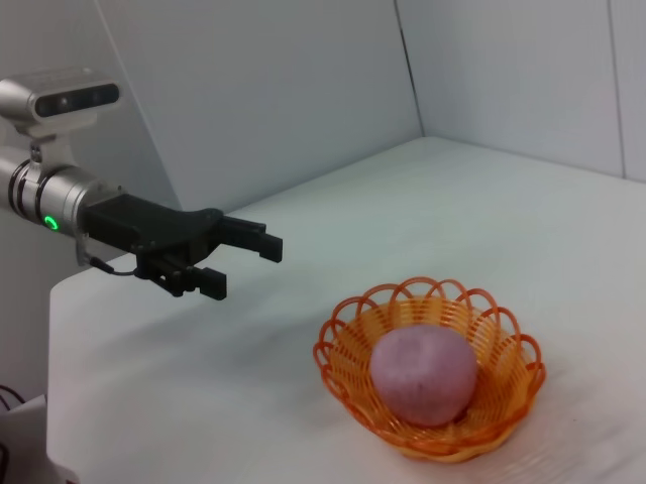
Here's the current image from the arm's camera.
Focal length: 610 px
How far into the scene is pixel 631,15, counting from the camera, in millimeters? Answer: approximately 545 mm
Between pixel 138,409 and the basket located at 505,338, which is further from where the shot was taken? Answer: pixel 138,409
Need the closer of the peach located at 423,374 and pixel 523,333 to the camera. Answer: the peach located at 423,374
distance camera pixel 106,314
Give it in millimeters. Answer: approximately 683 mm
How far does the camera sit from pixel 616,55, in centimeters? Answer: approximately 57.8 cm
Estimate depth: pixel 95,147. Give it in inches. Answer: approximately 40.4 in
